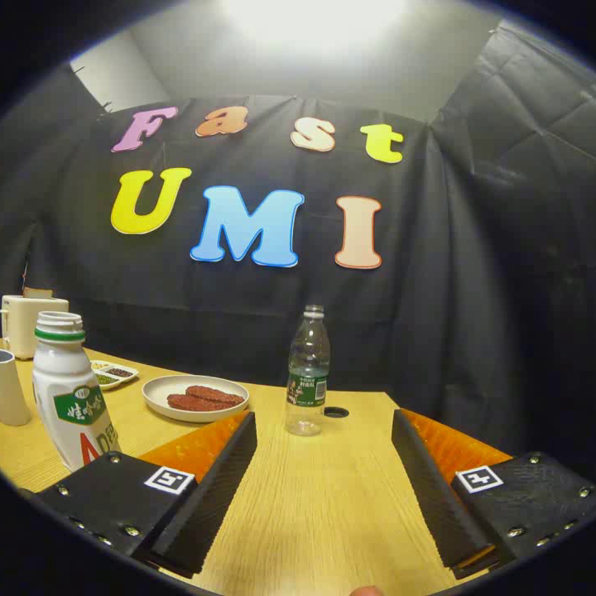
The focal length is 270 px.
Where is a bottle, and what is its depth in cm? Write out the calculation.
Pixel: (309, 350)
Endpoints: (288, 367), (328, 372)
Size in the image = sqrt((328 - 288)**2 + (372 - 367)**2) = 40 px
Physical size ~ 6.0 cm
Distance = focal length * physical size / size in the image = 270 * 6.0 / 40 = 40.5 cm
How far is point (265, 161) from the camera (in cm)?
82.8
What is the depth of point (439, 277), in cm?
85.4
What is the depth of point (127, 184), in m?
0.725
